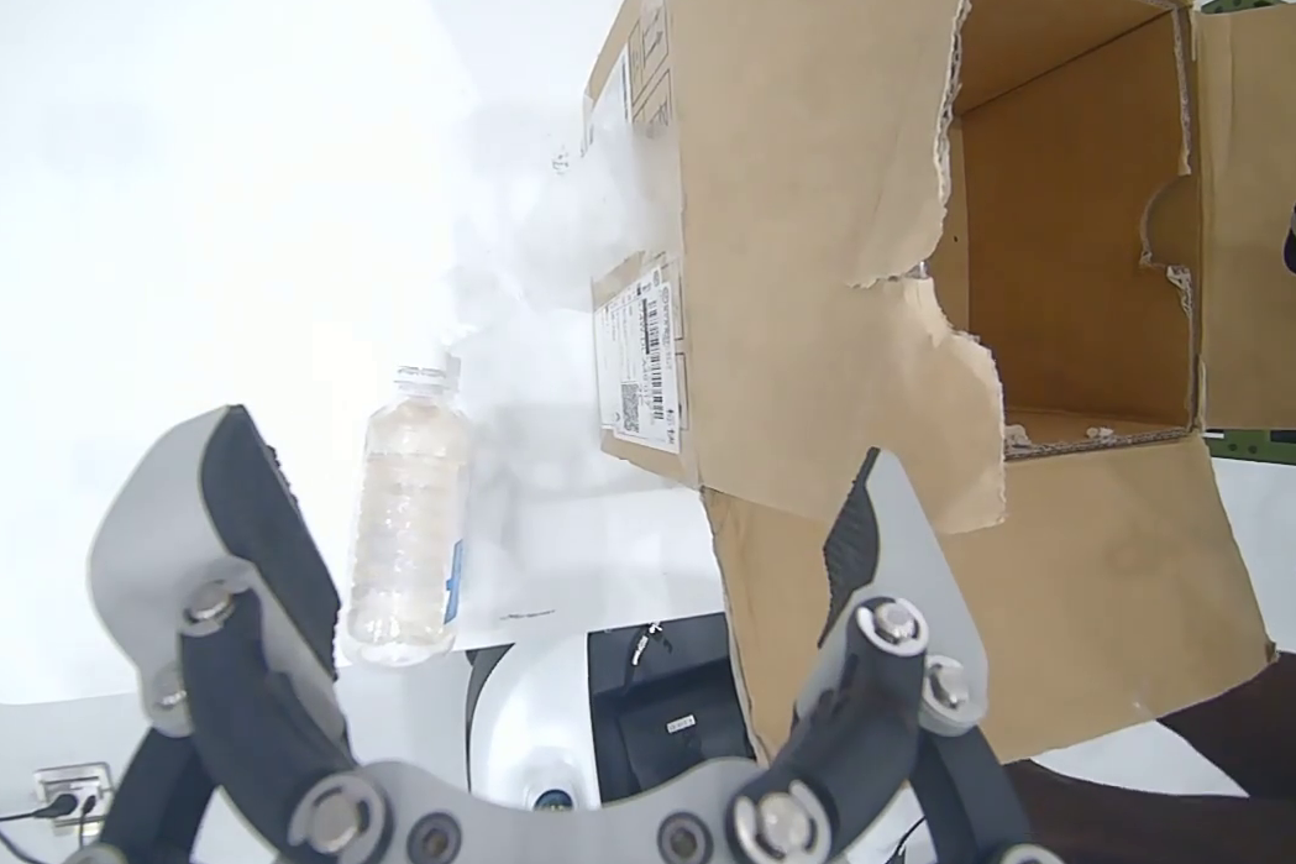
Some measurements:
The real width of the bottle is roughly 60 mm.
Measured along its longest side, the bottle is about 168 mm.
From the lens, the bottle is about 330 mm away.
